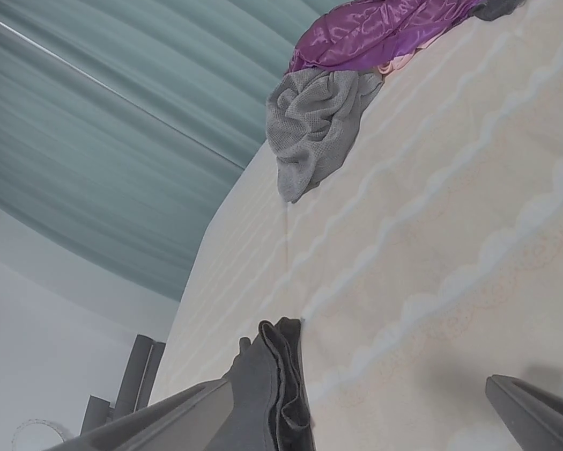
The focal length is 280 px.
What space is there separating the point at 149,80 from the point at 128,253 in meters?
1.475

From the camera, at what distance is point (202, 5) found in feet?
4.116

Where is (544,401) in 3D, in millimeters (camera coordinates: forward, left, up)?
(44, -68, -48)

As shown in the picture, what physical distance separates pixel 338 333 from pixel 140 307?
2.749 meters

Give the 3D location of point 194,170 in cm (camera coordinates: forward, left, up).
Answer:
(186.8, 58.1, 36.3)

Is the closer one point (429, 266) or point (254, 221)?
point (429, 266)

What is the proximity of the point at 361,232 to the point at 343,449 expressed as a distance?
6.59 inches

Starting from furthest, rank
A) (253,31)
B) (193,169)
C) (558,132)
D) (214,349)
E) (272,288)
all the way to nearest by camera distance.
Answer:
(193,169) → (253,31) → (214,349) → (272,288) → (558,132)

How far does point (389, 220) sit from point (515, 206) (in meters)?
0.100

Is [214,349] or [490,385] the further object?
[214,349]

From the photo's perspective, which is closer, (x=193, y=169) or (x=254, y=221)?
(x=254, y=221)

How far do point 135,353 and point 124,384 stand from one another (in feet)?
0.962

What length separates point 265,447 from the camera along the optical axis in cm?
17.0

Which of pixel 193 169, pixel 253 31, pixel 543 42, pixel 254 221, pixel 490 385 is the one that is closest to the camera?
pixel 490 385

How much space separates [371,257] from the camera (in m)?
0.204

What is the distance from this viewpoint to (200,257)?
1316 mm

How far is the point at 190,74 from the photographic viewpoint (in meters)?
1.486

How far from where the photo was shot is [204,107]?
1.603 metres

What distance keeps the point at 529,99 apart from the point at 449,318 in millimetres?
155

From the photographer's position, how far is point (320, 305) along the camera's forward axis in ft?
0.776

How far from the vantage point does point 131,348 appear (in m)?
2.498

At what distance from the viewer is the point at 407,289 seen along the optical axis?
15.6cm

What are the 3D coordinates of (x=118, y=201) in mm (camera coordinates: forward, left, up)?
(2065, 1256, 191)
